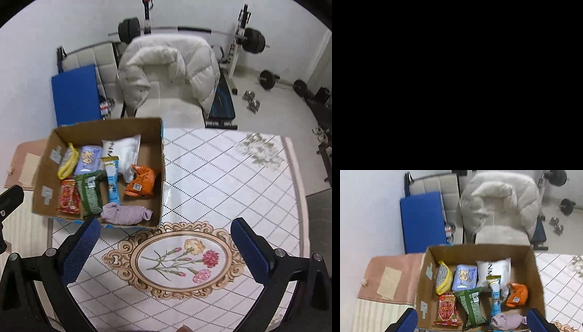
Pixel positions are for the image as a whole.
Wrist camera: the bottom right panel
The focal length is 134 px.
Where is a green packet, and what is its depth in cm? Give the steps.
Location: (473, 307)
Endpoints: (467, 289), (475, 328)
Apparent size = √((475 - 467)² + (328 - 289)²) = 40 px
Actual size ≈ 11.4 cm
Distance = focal length · actual size / apparent size = 134 · 11.4 / 40 = 38.2 cm
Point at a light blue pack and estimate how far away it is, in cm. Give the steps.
Location: (465, 276)
Endpoints: (454, 277), (476, 279)
Apparent size = √((476 - 454)² + (279 - 277)²) = 22 px
Actual size ≈ 7.1 cm
Distance = focal length · actual size / apparent size = 134 · 7.1 / 22 = 43.2 cm
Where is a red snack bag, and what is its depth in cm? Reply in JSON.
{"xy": [447, 309], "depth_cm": 36.2}
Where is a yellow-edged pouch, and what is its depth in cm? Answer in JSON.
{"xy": [442, 277], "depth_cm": 39.4}
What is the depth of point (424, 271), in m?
0.377
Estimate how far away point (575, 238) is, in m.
1.425
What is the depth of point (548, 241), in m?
1.394
